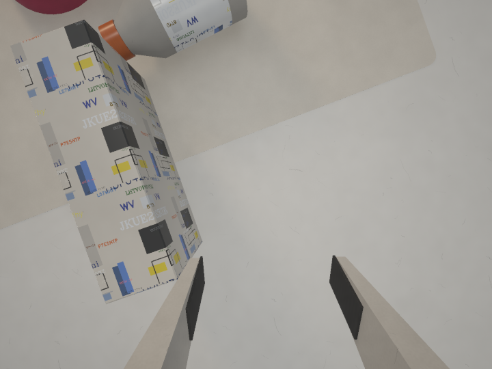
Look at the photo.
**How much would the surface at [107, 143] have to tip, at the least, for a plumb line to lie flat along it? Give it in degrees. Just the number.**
90

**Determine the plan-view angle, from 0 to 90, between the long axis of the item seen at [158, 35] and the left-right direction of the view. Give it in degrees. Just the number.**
27

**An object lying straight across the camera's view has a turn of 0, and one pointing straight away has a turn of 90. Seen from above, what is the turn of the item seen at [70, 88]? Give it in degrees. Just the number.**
71

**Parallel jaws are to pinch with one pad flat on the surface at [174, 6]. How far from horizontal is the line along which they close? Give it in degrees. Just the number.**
63

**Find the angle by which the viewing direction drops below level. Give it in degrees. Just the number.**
88

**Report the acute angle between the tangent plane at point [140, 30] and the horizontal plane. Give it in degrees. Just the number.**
45

